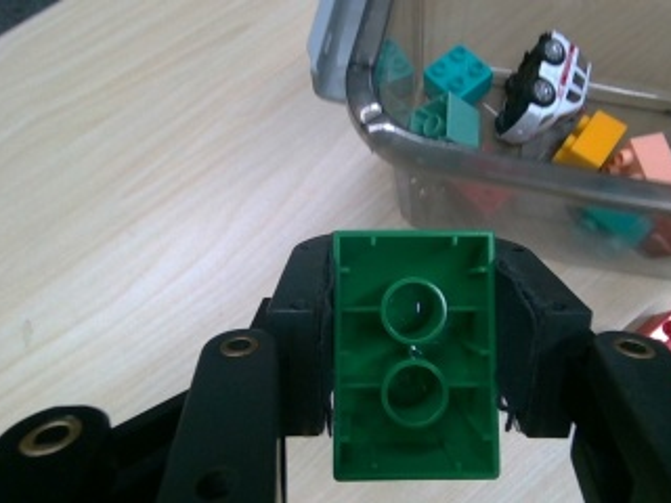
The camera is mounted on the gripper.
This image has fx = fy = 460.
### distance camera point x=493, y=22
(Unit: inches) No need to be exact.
12

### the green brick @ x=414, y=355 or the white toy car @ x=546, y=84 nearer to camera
green brick

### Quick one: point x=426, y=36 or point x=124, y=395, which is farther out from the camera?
point x=426, y=36

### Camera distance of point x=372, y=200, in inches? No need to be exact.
11

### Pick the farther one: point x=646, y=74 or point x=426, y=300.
point x=646, y=74

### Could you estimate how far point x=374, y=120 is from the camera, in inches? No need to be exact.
6

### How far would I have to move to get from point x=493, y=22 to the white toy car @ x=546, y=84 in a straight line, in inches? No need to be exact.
4

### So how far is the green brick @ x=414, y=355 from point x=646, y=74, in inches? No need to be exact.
12

